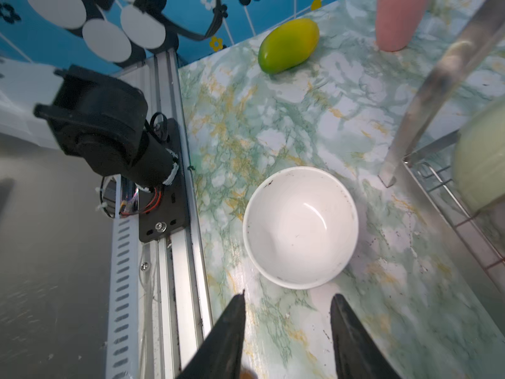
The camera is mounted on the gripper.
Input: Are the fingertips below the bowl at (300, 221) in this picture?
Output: yes
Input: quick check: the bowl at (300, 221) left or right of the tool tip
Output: right
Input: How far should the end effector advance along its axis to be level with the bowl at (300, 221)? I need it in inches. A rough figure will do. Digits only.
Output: 6
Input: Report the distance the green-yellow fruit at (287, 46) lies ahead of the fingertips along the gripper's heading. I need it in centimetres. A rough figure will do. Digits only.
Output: 36
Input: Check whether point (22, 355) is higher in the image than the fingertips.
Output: no
